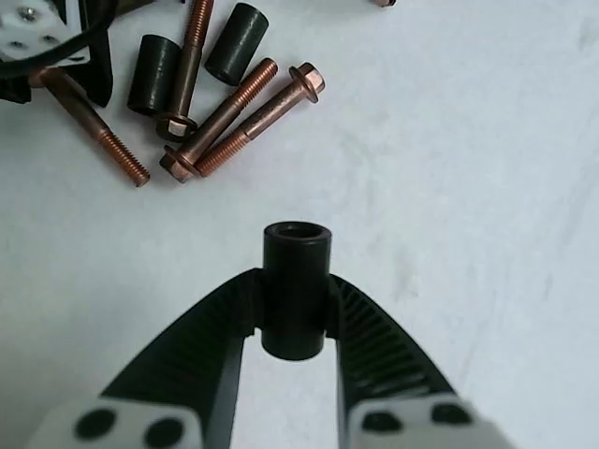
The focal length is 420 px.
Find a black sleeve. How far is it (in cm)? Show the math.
Pixel: (296, 281)
Edge pixels: (293, 360), (299, 222)
Size in pixels = √((299 − 293)² + (360 − 222)²) = 138 px
Physical size ≈ 4.4 cm
Depth = focal length × physical size / size in pixels = 420 × 4.4 / 138 = 13.4 cm
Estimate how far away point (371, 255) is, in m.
0.21
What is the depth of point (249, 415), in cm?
20.9
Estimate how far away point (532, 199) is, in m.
0.22
